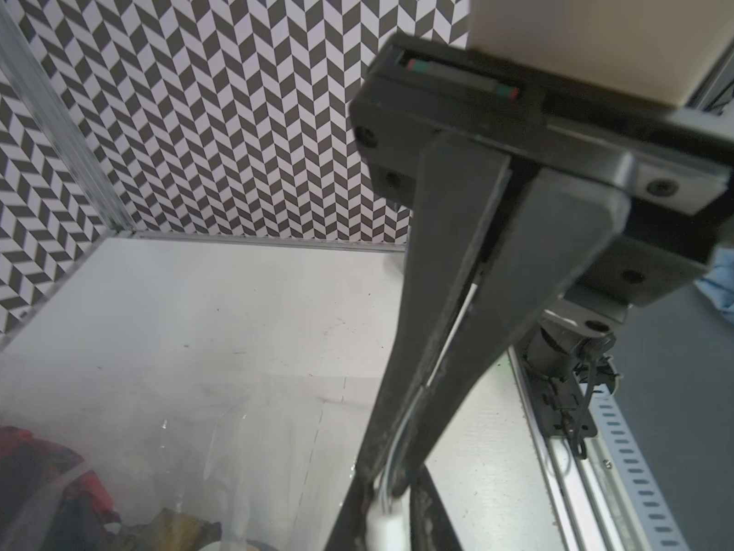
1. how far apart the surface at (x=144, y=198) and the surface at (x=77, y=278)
Best guess: 17.6 centimeters.
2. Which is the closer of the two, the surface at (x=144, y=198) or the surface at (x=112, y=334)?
The closer one is the surface at (x=112, y=334).
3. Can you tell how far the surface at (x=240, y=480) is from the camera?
Looks like 31.4 centimeters.
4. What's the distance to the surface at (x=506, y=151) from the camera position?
Looks like 6.6 centimeters.
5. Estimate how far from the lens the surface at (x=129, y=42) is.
43.3 centimeters, roughly.
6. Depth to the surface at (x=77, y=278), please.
The depth is 50.7 centimeters.
